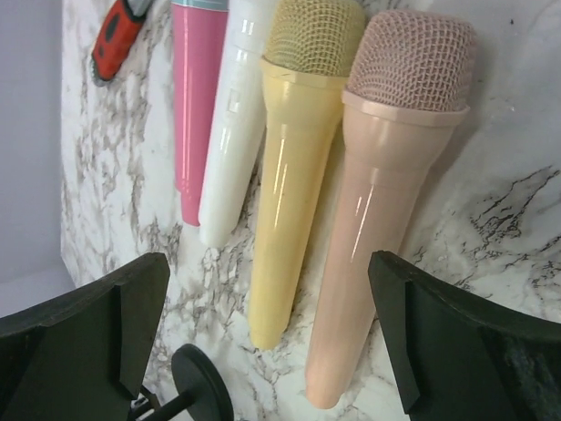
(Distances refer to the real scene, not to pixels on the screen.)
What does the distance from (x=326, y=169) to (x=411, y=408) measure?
0.448ft

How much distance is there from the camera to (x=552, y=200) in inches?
5.45

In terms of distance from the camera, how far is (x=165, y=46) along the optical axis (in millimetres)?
303

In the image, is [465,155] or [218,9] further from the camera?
[218,9]

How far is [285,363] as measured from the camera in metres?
0.295

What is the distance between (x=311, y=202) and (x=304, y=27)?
9.0 cm

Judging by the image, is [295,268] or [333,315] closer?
[333,315]

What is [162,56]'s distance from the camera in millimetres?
310

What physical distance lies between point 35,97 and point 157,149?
0.315 m

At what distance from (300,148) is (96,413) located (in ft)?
0.440

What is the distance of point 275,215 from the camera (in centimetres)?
20.6

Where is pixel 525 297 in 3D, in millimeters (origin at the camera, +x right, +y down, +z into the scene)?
(107, 38, 154)

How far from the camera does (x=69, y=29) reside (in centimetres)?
44.7

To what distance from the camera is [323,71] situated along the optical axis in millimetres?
153

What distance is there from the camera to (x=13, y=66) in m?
0.481

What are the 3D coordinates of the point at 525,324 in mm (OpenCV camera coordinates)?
(49, 23, 70)

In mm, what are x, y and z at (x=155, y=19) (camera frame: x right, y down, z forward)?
(-107, -162, 304)

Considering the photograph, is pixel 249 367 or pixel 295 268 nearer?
pixel 295 268

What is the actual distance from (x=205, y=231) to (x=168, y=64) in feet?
0.492

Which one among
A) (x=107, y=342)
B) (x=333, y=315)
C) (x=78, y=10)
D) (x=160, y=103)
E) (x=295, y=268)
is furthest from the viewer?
(x=78, y=10)

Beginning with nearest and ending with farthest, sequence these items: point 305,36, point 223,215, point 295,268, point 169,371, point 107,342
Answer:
point 107,342
point 305,36
point 295,268
point 223,215
point 169,371

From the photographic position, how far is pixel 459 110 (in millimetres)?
130

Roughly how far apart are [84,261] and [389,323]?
70.7cm
